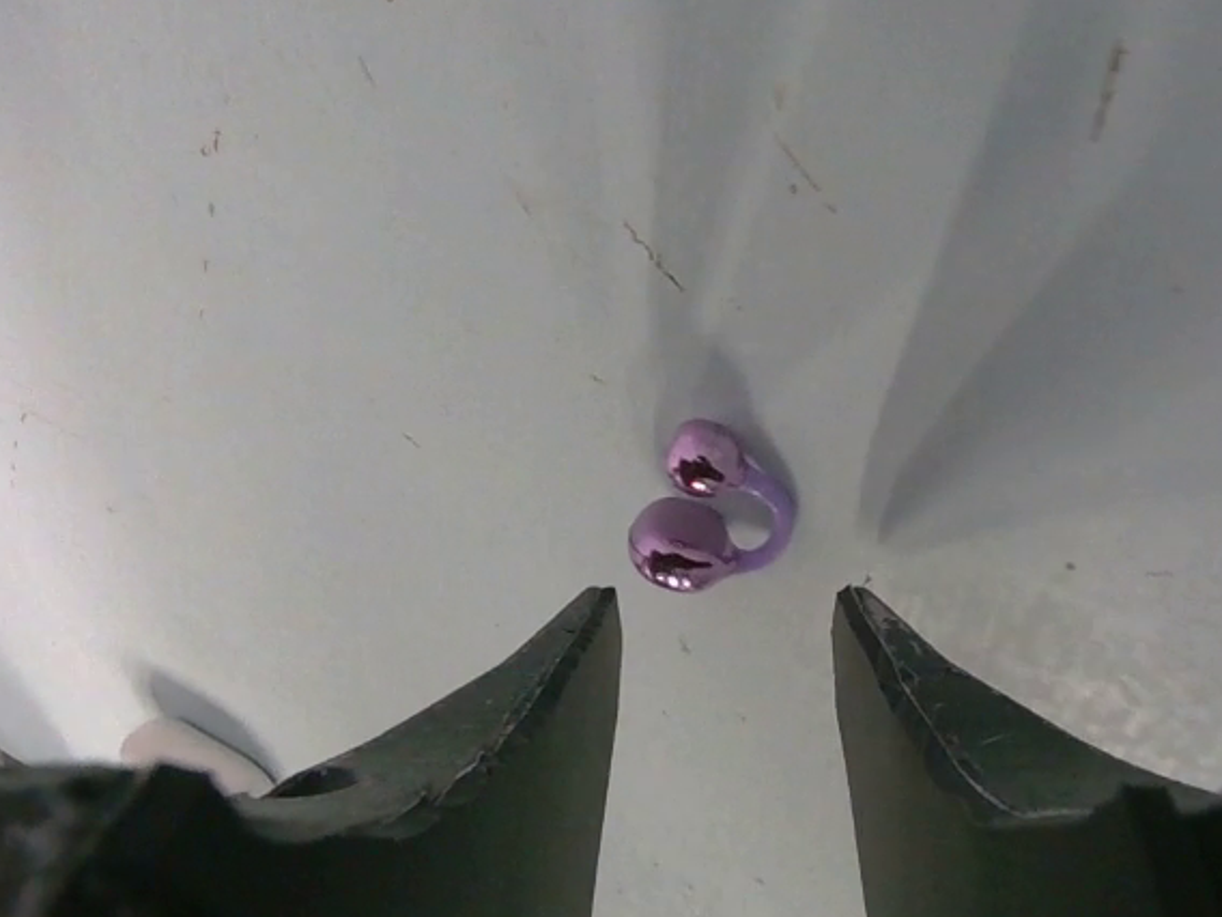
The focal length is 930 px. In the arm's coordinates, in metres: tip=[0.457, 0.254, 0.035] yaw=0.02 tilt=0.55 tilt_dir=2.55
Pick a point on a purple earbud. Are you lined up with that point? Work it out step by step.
Purple earbud: pixel (687, 556)
Spot straight below the gripper: (771, 548)
Error right in the image ≈ -0.011 m
Error up in the image ≈ 0.002 m
Image right, in the arm's axes = (cos(yaw), sin(yaw)) = (cos(0.02), sin(0.02)) = (1.000, 0.020)
Image up, in the arm's axes = (-sin(yaw), cos(yaw)) = (-0.020, 1.000)
Move = error right × image right + error up × image up = -0.011 × (1.000, 0.020) + 0.002 × (-0.020, 1.000) = (-0.011, 0.002) m
Target = tip + move = (0.457, 0.254) + (-0.011, 0.002) = (0.446, 0.256) m
Distance to move = √((-0.011)² + 0.002²) = 0.011 m
Lined up (within 0.02 m)? 0.011 < 0.02, so yes
